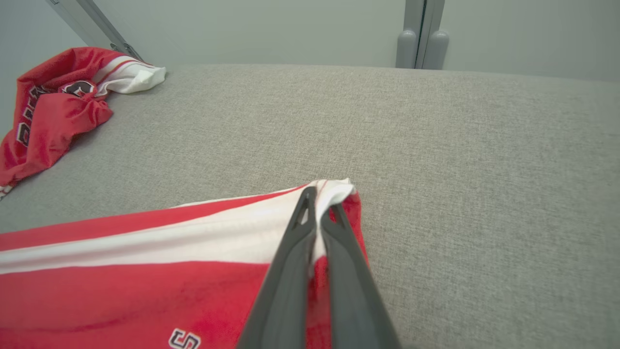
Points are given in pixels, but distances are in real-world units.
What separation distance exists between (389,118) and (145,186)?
0.791 feet

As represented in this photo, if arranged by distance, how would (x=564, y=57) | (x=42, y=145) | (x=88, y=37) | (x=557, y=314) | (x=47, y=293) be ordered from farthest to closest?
1. (x=88, y=37)
2. (x=564, y=57)
3. (x=42, y=145)
4. (x=47, y=293)
5. (x=557, y=314)

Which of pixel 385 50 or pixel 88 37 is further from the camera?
pixel 88 37

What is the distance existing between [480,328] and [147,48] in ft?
3.709

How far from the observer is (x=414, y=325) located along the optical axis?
0.130 meters

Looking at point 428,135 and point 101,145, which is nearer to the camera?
point 428,135

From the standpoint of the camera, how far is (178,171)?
230 millimetres

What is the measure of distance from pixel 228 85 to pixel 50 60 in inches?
9.92

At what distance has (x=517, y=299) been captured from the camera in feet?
0.416

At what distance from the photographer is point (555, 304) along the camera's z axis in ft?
0.400

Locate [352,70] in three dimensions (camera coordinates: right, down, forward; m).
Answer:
(0.051, -0.123, 0.283)

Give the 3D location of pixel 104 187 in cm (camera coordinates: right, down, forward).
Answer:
(-21.2, 1.4, 24.1)

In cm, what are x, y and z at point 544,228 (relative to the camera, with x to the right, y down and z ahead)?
(14.6, 3.4, 14.3)

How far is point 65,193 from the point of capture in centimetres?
25.0

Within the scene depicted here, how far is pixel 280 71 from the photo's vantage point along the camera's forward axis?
307 millimetres

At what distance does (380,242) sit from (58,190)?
0.344m

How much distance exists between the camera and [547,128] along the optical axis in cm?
18.4

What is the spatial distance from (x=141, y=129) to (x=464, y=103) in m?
0.351

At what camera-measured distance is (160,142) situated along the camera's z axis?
0.857ft

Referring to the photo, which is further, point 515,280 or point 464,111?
point 464,111

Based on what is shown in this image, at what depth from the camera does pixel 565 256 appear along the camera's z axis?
0.133 m

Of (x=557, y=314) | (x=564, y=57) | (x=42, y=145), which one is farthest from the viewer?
(x=564, y=57)

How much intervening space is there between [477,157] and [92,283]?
0.297 metres
